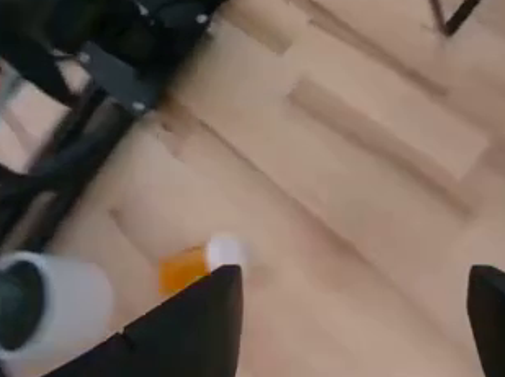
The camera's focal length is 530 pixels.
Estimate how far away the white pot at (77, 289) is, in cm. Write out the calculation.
Physical span ~ 9.0 cm
Edge pixels: (37, 359), (59, 259)
Apparent span = sqrt((59 - 37)**2 + (359 - 259)**2) = 102 px
Depth = focal length * physical span / apparent span = 530 * 9.0 / 102 = 46.8 cm
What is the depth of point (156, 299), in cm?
49.6
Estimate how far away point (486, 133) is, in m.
0.410
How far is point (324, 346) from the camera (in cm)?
42.4
